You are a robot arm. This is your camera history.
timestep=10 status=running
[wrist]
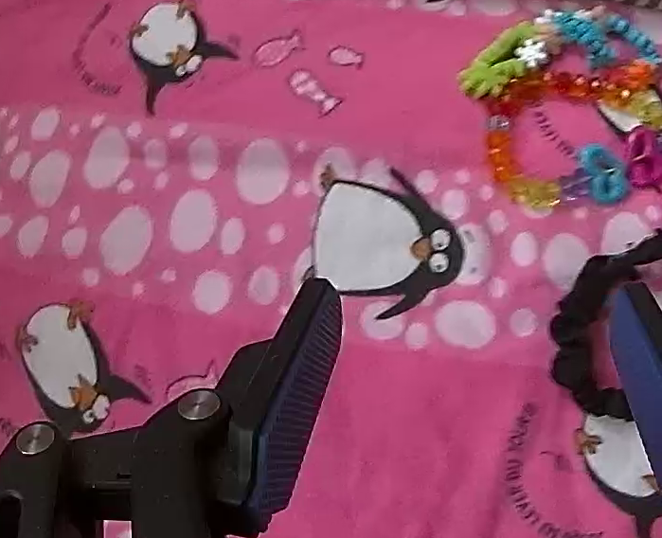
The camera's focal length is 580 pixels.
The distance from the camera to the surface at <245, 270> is 7.7 in.
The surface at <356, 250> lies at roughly 7.7 in from the camera.
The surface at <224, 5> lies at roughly 9.0 in from the camera.
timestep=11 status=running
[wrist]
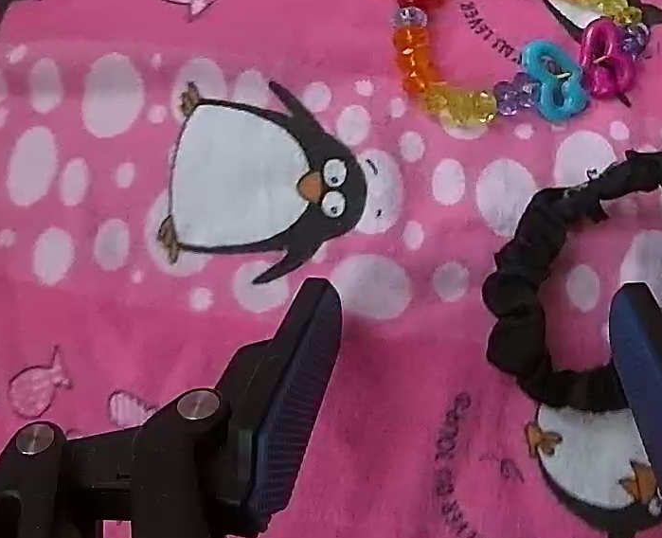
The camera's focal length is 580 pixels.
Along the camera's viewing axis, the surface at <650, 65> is 5.9 in out.
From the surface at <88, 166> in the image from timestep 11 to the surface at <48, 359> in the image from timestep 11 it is 2.0 in.
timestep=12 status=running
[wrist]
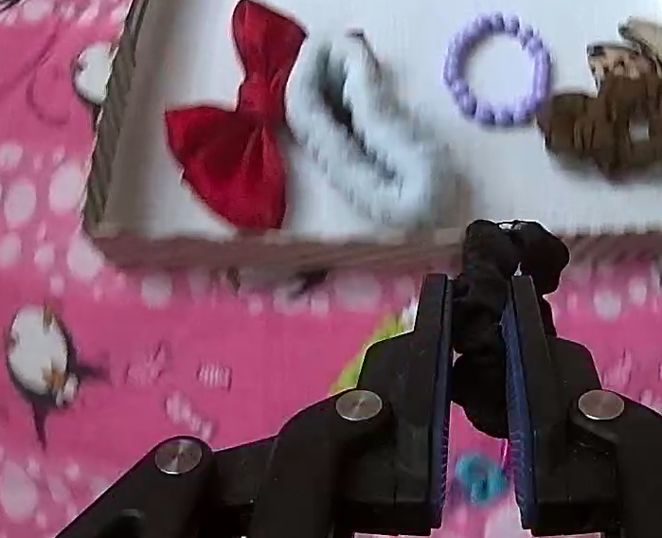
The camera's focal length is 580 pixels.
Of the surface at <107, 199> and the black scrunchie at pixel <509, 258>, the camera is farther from the surface at <107, 199>.
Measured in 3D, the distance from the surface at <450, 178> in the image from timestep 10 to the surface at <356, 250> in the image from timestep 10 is 1.6 in.
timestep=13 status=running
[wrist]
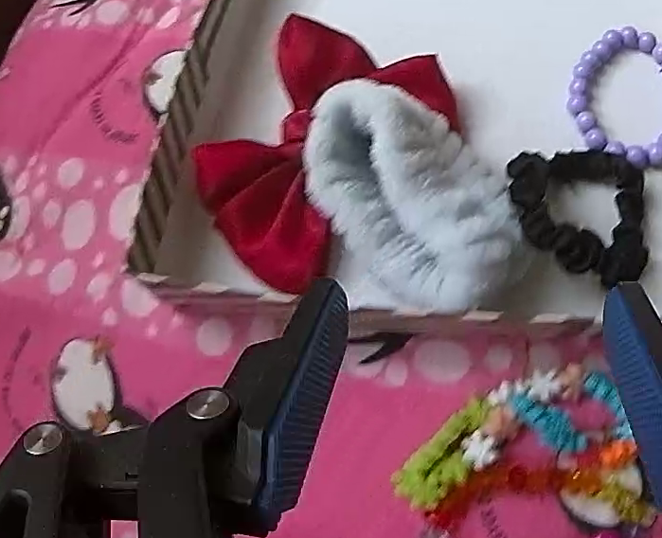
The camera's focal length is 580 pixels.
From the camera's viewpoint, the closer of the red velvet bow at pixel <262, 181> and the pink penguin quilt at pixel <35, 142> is the red velvet bow.
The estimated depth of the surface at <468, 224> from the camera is 6.6 in.
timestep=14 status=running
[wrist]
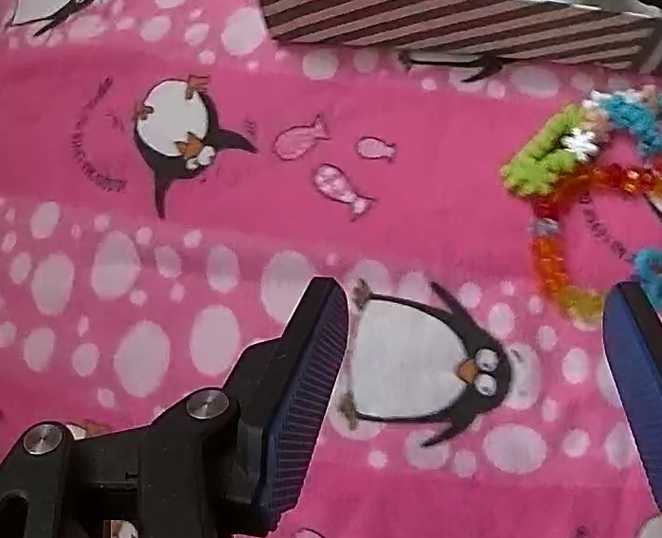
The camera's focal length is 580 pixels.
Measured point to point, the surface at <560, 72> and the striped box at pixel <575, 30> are 1.0 in apart.
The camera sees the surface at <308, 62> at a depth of 8.5 in.
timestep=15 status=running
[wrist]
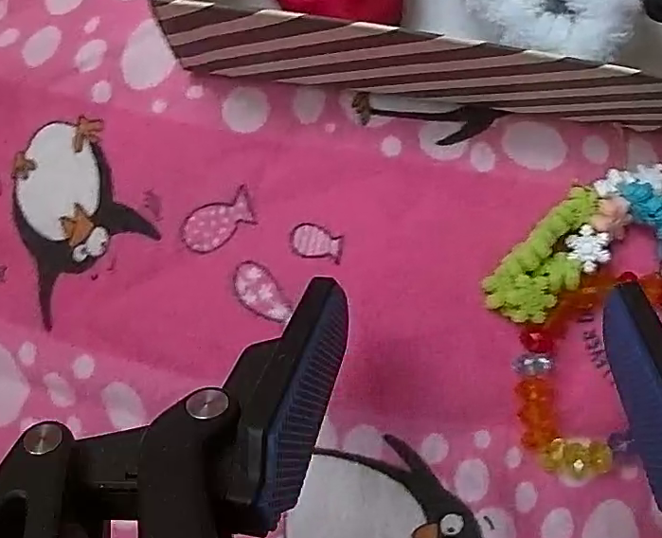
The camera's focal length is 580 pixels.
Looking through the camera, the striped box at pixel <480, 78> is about 5.4 in away.
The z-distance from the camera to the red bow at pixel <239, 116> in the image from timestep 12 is 9.5 in.
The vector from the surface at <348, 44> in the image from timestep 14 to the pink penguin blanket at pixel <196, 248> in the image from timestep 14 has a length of 3.8 in.
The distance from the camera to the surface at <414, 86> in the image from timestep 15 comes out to 5.9 in.
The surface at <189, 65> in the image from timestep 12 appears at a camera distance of 10.8 in.
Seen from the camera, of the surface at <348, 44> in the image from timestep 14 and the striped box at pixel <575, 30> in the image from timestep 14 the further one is the surface at <348, 44> in the image from timestep 14.
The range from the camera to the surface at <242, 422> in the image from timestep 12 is 8.6 in.
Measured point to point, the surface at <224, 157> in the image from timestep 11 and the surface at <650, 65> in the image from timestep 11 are 5.0 in apart.
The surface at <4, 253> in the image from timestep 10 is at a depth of 7.8 in.
